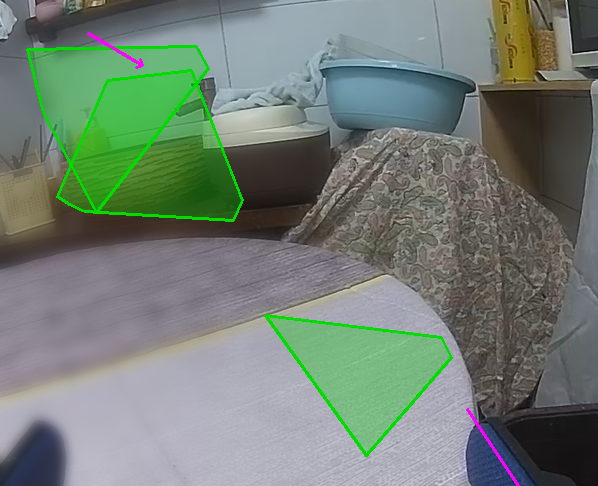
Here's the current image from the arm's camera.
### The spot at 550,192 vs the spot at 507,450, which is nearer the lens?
spot at 507,450

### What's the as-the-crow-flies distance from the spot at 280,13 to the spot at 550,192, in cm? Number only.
89.4

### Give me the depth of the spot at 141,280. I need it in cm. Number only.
60.3

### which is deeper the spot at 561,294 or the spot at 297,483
spot at 561,294

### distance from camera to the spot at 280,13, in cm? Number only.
128.5

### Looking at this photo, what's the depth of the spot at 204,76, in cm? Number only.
133.7

